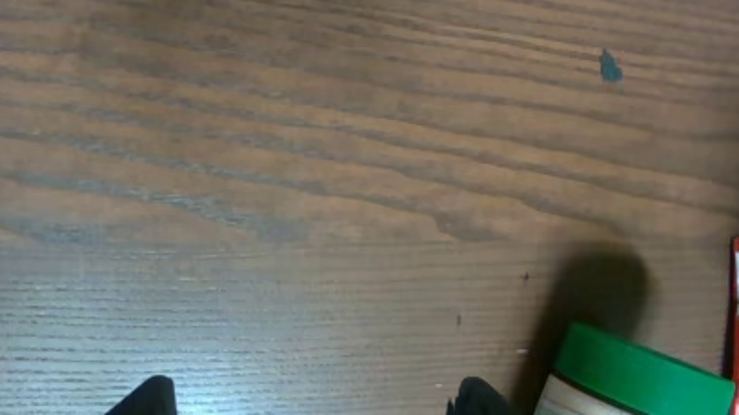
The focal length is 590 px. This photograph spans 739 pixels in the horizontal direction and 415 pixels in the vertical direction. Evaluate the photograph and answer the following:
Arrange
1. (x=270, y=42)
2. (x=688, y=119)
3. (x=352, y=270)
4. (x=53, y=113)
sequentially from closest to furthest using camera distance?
(x=53, y=113), (x=270, y=42), (x=352, y=270), (x=688, y=119)

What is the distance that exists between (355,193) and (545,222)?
0.096m

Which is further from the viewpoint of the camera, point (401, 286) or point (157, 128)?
point (401, 286)

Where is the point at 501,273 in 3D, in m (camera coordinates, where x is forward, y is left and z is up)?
(0.283, -0.060, -0.031)

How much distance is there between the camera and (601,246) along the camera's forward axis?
0.990 feet

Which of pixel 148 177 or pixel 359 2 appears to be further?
pixel 359 2

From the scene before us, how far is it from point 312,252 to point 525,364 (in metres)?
0.122

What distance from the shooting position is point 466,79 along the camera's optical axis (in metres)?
0.266

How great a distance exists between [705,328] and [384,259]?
0.619 ft

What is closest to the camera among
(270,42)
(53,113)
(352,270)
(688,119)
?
(53,113)

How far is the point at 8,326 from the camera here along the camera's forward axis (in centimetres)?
21.1

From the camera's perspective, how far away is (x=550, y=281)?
0.293 meters

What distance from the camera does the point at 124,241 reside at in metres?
0.222

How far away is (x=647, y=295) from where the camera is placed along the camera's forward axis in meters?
0.315

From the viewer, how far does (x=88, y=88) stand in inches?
8.33

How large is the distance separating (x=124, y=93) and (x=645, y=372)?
23.0 centimetres

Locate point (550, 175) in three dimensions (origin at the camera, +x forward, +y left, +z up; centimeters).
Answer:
(28.7, -8.4, 1.5)

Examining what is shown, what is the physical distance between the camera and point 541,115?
281 mm

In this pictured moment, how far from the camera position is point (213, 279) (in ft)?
0.775

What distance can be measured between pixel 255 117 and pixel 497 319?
14.7 cm

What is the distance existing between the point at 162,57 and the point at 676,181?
10.01 inches

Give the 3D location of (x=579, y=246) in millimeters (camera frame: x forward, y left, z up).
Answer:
(297, -100, -19)

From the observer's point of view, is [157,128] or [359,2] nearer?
[157,128]
